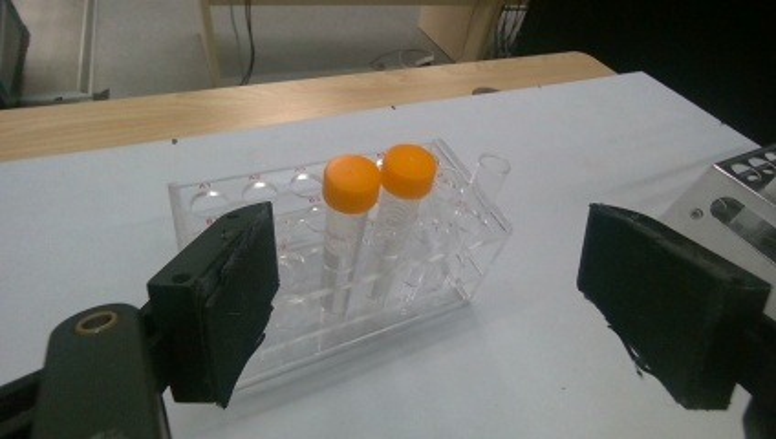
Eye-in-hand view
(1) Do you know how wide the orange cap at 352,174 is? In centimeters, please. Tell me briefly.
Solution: Width-wise, the orange cap at 352,174 comes in at 2.0 cm.
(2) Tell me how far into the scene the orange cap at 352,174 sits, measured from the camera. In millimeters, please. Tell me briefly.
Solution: The distance from the camera to the orange cap at 352,174 is 143 mm.
